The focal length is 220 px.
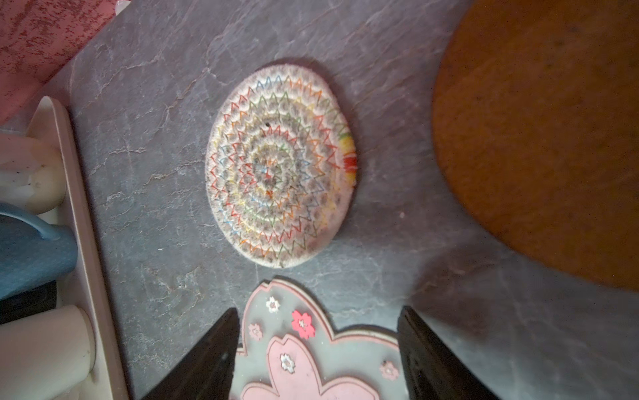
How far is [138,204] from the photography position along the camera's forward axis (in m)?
0.21

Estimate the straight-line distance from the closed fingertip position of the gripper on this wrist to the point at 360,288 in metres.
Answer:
0.03

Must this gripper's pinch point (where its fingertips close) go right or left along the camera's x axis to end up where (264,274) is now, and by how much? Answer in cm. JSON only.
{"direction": "left", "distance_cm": 3.1}

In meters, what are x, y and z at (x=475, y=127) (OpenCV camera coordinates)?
(0.058, -0.023, 0.080)

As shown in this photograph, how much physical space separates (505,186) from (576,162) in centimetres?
1.8

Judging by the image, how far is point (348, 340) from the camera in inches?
4.56

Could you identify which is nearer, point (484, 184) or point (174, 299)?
point (484, 184)

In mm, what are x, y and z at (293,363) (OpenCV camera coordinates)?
(-13, 92, 130)

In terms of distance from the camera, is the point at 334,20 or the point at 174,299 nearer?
the point at 334,20

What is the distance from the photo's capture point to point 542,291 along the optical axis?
8.2 cm

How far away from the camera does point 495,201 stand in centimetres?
7.9

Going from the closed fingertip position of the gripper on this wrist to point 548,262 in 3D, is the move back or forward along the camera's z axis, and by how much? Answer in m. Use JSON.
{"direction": "back", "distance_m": 0.021}

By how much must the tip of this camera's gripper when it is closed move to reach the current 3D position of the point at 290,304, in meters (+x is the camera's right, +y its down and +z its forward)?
(-0.013, 0.010, 0.037)

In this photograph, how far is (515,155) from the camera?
75 millimetres

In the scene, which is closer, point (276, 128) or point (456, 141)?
point (456, 141)

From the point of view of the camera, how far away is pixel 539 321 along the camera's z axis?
3.23 inches

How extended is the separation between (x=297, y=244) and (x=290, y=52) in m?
0.10

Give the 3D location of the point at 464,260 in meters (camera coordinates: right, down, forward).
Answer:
(0.062, 0.026, 0.092)

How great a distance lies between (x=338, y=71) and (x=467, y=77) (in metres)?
0.06

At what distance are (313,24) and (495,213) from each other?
4.73 inches

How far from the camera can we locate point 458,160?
8.3 cm

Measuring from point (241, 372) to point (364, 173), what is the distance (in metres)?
0.15

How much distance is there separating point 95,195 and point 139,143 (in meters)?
0.10

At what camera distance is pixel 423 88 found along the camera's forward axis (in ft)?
0.32

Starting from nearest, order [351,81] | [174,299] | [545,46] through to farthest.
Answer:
[545,46], [351,81], [174,299]

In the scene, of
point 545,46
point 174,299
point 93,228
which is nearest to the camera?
point 545,46

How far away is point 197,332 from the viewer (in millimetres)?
171
